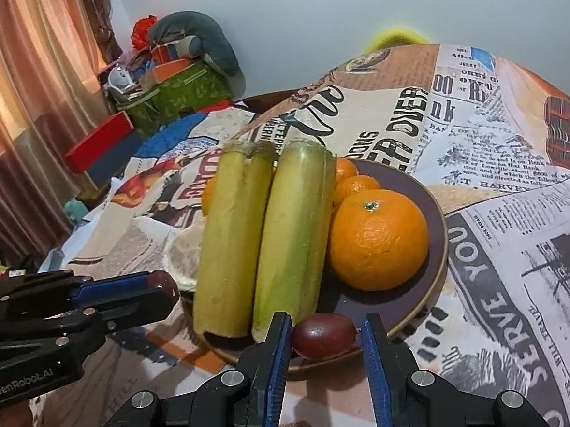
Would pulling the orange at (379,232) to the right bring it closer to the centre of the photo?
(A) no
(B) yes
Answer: (A)
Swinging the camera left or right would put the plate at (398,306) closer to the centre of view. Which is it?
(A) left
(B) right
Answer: (B)
